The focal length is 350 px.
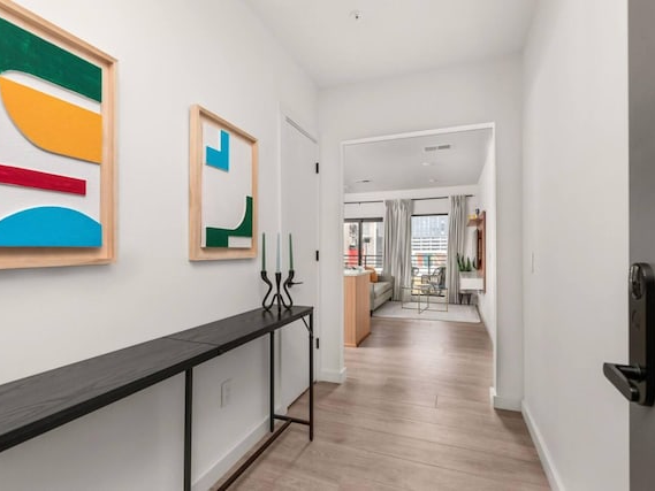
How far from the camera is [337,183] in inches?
123

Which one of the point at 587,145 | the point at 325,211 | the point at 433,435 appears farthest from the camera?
the point at 325,211

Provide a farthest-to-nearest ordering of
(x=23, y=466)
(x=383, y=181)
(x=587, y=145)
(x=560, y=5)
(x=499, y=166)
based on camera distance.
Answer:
(x=383, y=181)
(x=499, y=166)
(x=560, y=5)
(x=587, y=145)
(x=23, y=466)

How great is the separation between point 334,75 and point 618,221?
246 centimetres

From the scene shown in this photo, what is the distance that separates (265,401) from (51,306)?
1476 mm

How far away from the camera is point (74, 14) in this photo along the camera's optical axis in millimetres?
1120

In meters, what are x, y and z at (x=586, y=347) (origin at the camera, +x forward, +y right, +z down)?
(1.32, 0.95, 0.38)

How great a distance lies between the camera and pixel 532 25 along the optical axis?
2.27 meters

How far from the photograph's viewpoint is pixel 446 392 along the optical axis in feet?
9.42

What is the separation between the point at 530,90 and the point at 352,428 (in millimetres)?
2470

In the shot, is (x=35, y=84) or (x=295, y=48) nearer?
(x=35, y=84)

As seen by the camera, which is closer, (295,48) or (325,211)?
(295,48)

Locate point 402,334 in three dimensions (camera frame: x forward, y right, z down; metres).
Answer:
(4.91, 1.03, 1.22)

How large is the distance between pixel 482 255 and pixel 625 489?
5.37 m

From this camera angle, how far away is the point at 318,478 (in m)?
1.78

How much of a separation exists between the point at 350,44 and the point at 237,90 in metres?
1.01

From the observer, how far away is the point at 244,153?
200 centimetres

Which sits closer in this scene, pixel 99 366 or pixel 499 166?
pixel 99 366

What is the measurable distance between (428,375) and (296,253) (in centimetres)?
173

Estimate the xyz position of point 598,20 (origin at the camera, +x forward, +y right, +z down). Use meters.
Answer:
(1.18, 0.89, -0.74)

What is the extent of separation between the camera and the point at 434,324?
5512 millimetres

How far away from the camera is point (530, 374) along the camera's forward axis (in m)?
2.37

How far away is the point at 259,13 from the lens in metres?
2.17
